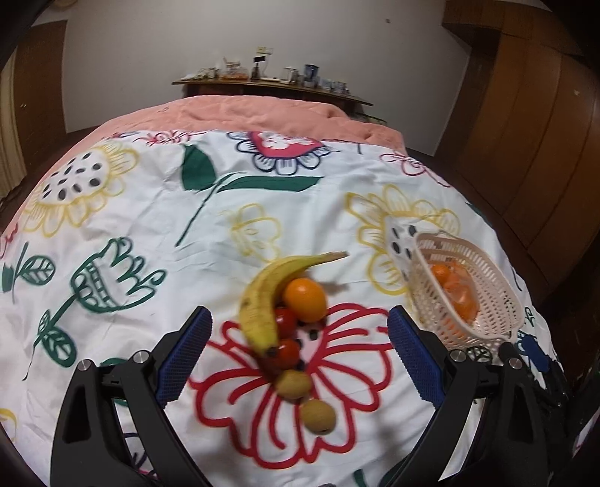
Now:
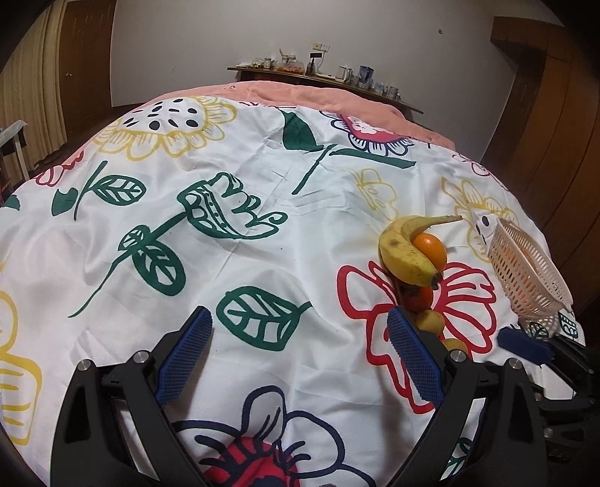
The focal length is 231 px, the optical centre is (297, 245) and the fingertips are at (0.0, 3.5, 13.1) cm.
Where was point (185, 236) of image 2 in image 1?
[76, 316]
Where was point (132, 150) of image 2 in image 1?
[46, 225]
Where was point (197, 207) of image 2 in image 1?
[84, 287]
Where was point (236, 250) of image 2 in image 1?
[115, 320]
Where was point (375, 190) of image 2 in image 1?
[255, 229]
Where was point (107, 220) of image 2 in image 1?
[32, 302]
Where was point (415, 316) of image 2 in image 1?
[274, 378]
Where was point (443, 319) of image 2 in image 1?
[309, 379]
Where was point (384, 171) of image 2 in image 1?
[272, 201]
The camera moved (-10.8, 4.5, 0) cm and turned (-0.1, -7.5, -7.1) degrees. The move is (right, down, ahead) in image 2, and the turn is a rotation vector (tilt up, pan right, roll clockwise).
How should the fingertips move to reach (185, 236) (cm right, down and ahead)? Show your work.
In image 1: (76, 316)
Lens distortion: too large to triangulate
Depth by eye ≈ 14.9 cm
Right of the camera ≈ -7.9 cm
Down from the camera ≈ -0.6 cm
From the fingertips = (right, down, depth) - fingertips = (-7.9, -0.6, 14.9) - (0.0, 3.5, 13.1) = (-7.9, -4.1, 1.8) cm
Is that point where the fingertips would close? no
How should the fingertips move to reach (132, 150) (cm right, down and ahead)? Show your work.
In image 1: (46, 225)
Lens distortion: significant, but it mostly cancels in the depth
Without the rotation = (46, 225) rotated by (0.1, 7.5, 7.1) degrees = (108, 201)
Shift in y = 201 - 150 = 51 px
Pixels from centre = 201 - 245 = -44 px
Depth = (focal length · move down - pixels from centre · move ahead) / shift = (231 · 4.5 - (-44) · 0) / 51 = (1039.5 - 0) / 51 = 1039.5 / 51 = 20.4 cm
Right of the camera ≈ -19.5 cm
Down from the camera ≈ -11.3 cm
From the fingertips = (right, down, depth) - fingertips = (-19.5, -11.3, 20.4) - (0.0, 3.5, 13.1) = (-19.5, -14.8, 7.3) cm
Is that point where the fingertips would close? no
